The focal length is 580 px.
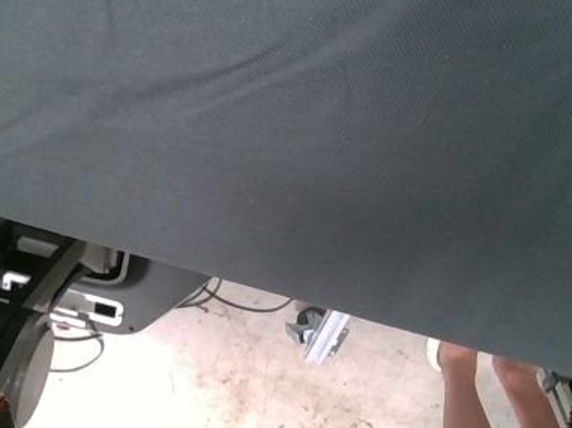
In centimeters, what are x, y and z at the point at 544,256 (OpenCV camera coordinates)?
(9.5, 1.6, 21.9)

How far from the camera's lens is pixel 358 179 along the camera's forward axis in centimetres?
20.4

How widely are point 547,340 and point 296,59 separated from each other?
0.155 metres

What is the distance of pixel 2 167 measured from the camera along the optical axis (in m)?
0.204

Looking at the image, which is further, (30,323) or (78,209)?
(30,323)

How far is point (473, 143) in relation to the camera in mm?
196

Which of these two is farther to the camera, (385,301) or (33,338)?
(33,338)

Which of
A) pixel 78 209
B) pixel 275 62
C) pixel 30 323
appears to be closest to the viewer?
pixel 275 62

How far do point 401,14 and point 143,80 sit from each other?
8.0 cm

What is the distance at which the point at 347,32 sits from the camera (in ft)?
0.584

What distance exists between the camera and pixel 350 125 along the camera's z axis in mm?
194

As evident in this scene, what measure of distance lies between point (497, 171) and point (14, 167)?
168 millimetres

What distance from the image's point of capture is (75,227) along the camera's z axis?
218 millimetres

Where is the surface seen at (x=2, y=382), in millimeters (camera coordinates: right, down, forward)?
(-219, 129, 420)

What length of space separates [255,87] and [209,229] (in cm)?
5.7

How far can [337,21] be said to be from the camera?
0.176 m

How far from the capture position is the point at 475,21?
175 millimetres

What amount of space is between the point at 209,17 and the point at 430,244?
0.110 metres

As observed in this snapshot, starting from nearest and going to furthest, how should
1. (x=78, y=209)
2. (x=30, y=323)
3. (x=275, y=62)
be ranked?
(x=275, y=62) < (x=78, y=209) < (x=30, y=323)

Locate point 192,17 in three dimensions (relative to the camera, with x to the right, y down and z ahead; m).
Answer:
(-0.028, -0.058, 0.176)

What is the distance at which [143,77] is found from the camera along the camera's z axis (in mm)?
186

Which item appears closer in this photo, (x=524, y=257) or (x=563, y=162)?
(x=563, y=162)

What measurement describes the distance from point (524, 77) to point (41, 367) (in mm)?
428
